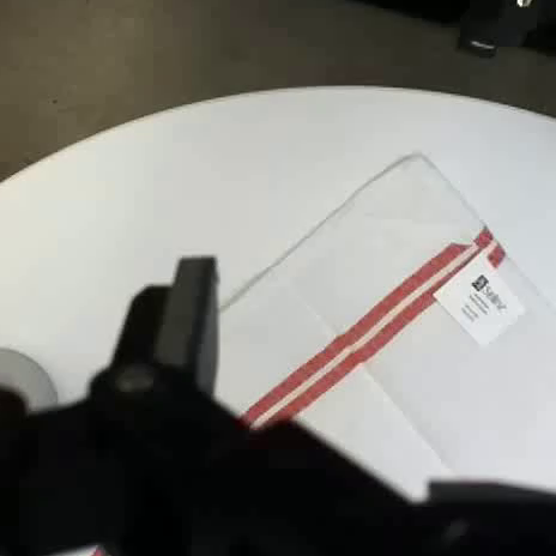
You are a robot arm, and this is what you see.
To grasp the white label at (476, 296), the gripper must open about 2.0 inches.
